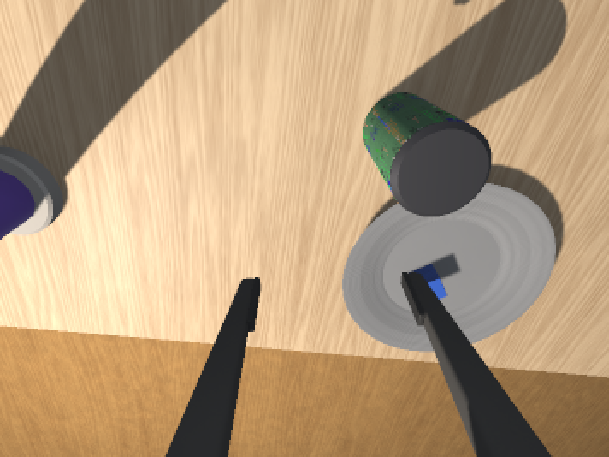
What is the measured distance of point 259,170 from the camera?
0.353 metres

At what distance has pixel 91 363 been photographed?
1502mm

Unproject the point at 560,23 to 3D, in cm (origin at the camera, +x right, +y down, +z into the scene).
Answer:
(21.2, -17.0, 29.5)

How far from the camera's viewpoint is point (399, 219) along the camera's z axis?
367 millimetres

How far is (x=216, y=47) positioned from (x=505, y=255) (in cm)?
37.1

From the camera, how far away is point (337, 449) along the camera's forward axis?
1.861 metres

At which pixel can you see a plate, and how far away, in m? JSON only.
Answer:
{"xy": [471, 262], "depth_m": 0.408}

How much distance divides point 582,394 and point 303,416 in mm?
1337

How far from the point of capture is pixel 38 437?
176.7 cm

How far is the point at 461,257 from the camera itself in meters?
0.404

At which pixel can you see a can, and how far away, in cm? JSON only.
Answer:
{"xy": [426, 154], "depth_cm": 22.2}

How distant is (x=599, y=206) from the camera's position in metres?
0.379

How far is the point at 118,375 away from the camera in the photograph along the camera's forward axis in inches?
60.76

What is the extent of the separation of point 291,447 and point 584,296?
182.6 centimetres

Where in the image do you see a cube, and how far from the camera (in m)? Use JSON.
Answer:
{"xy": [433, 279], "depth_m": 0.385}

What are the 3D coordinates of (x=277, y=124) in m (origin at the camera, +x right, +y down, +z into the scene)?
(-0.025, -0.098, 0.331)
